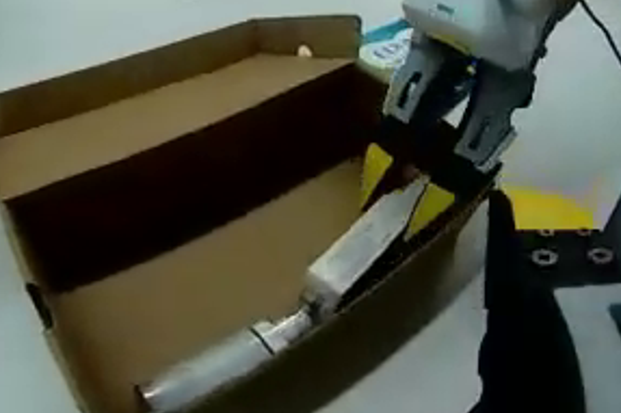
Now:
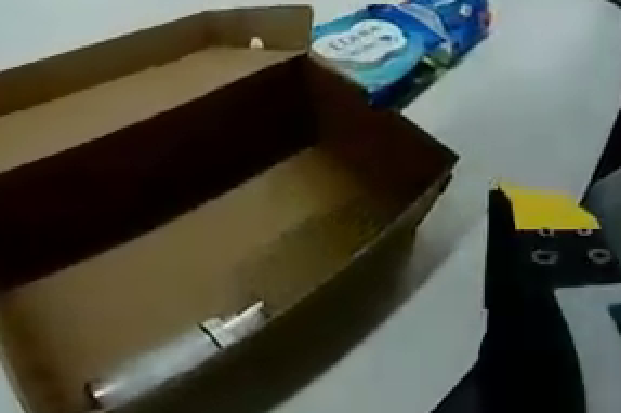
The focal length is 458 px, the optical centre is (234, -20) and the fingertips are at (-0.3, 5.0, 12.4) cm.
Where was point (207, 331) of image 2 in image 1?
[257, 334]
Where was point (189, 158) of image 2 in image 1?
[241, 166]
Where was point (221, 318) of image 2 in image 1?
[271, 322]
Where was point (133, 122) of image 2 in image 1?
[184, 132]
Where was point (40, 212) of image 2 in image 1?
[92, 220]
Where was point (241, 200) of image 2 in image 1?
[289, 207]
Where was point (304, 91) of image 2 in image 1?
[353, 101]
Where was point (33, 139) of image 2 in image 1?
[82, 147]
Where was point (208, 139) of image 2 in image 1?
[260, 147]
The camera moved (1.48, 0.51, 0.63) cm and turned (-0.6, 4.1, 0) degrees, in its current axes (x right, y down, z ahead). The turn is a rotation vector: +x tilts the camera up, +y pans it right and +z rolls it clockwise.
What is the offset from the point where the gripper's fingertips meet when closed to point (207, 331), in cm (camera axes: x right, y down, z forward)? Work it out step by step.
Same point in image 1: (257, 334)
Lens distortion: too large to triangulate
Depth by eye ≈ 20.6 cm
Right of the camera ≈ -1.5 cm
Down from the camera ≈ 20.2 cm
From the fingertips = (right, down, depth) − fingertips = (-1.5, 20.2, 20.6) − (-0.3, 5.0, 12.4) = (-1.2, 15.2, 8.2) cm
If I closed now, would that point be between the fingertips? no
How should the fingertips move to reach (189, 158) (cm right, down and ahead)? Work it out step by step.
Same point in image 1: (241, 166)
Lens distortion: too large to triangulate
Depth by eye ≈ 32.0 cm
Right of the camera ≈ -3.3 cm
Down from the camera ≈ 13.2 cm
From the fingertips = (right, down, depth) − fingertips = (-3.3, 13.2, 32.0) − (-0.3, 5.0, 12.4) = (-3.0, 8.2, 19.6) cm
If I closed now, would that point be between the fingertips? no
